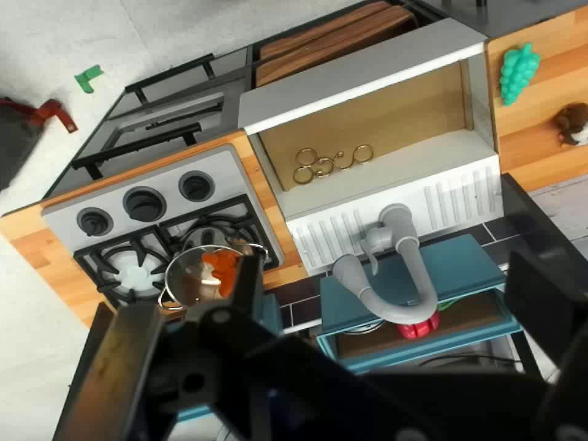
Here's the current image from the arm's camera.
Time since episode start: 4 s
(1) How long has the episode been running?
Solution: 4 s
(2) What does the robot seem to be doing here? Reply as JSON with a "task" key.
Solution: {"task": "apparently handling items in a toy kitchen, exact goal unclear"}
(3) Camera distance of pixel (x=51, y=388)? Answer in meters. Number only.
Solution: 1.871
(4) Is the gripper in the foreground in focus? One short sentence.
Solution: No, the dark gripper in the foreground looks blurry.
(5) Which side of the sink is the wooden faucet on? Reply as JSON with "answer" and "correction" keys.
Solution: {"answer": null, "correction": "the faucet is grey and looks like plastic, not wood; it sits on the ribbed edge of the sink nearest the gripper"}
